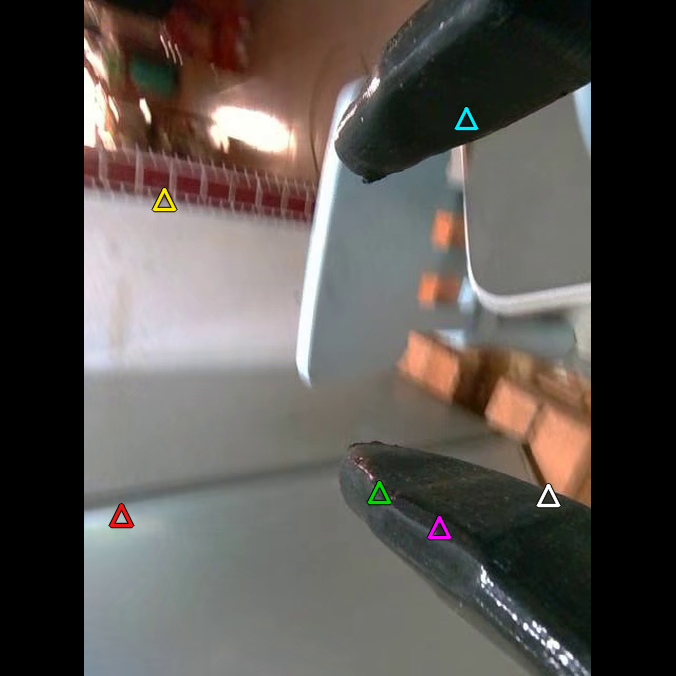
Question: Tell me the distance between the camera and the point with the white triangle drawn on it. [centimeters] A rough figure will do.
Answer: The point with the white triangle drawn on it sits about 7 centimetres away.

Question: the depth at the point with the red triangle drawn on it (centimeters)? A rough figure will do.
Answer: I'd estimate 44 centimetres.

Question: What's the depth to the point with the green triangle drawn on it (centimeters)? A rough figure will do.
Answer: 7 centimetres from the camera.

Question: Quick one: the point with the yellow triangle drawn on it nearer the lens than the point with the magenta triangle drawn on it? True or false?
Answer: false

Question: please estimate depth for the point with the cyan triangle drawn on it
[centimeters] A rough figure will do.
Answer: The depth is 8 centimetres.

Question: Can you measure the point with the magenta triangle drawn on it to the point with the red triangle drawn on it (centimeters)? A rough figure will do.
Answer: Best guess: 47 centimetres.

